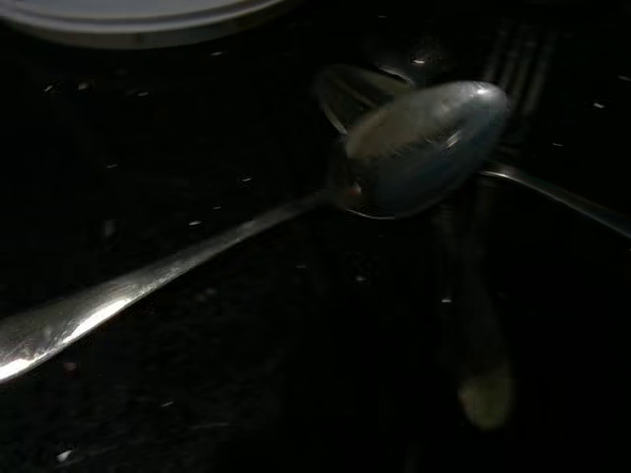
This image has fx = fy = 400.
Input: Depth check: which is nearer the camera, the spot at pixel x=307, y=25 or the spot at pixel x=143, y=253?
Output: the spot at pixel x=143, y=253
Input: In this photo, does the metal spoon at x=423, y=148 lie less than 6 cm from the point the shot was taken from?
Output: no
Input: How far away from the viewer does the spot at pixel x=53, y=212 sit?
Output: 13.0 cm
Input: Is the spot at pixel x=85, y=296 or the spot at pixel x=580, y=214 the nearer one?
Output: the spot at pixel x=85, y=296
